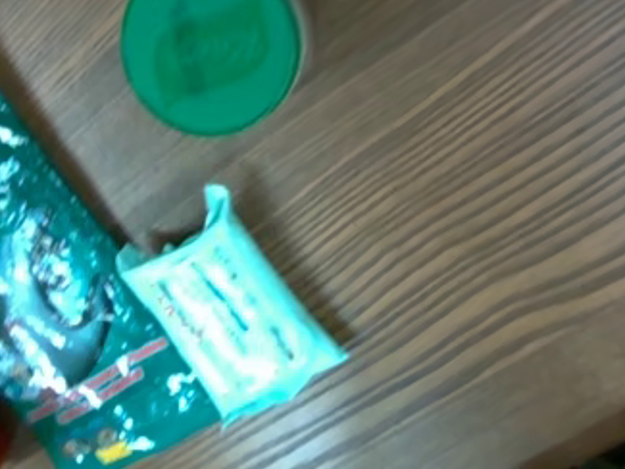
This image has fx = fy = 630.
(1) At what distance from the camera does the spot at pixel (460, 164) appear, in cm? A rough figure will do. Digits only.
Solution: 32
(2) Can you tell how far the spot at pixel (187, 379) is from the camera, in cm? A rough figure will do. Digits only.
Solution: 36
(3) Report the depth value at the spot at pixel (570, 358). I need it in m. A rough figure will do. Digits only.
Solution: 0.35
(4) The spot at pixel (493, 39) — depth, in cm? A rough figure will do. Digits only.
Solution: 30
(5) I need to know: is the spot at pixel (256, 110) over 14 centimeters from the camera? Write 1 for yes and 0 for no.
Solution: 1
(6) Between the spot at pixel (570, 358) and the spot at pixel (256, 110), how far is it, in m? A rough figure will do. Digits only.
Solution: 0.23
